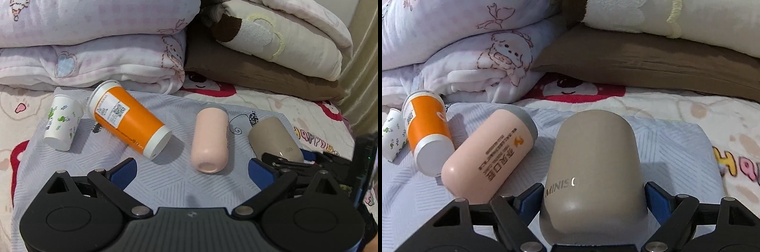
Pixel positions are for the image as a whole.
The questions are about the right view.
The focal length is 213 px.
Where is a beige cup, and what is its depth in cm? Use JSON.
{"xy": [593, 168], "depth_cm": 11.6}
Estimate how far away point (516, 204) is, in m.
0.10
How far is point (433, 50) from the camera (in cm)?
30.7
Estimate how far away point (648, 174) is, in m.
0.21
